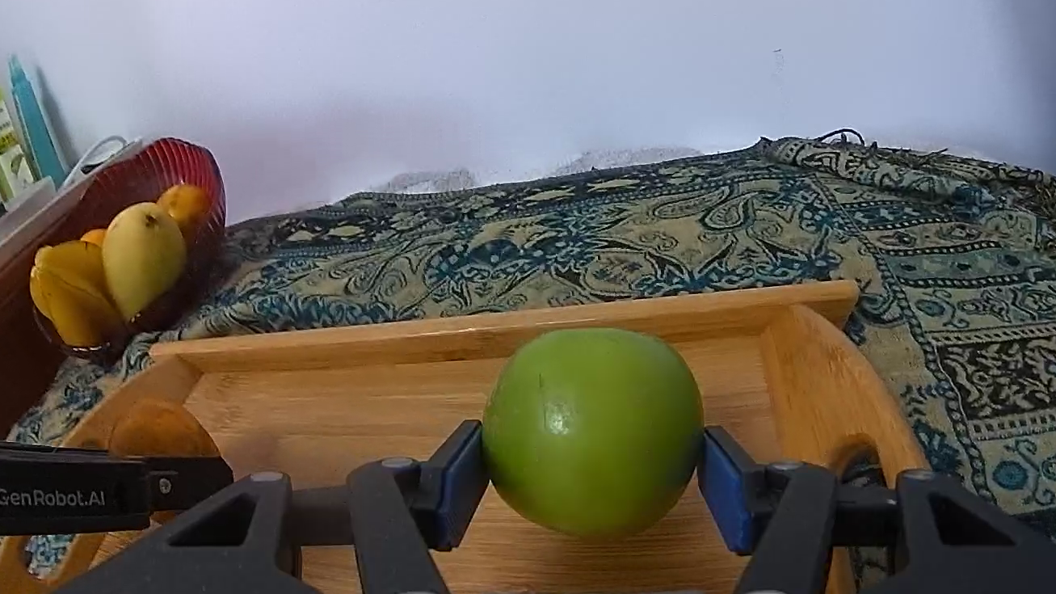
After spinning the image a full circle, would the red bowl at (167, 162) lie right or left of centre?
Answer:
left
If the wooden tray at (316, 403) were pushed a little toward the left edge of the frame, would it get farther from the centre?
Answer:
yes
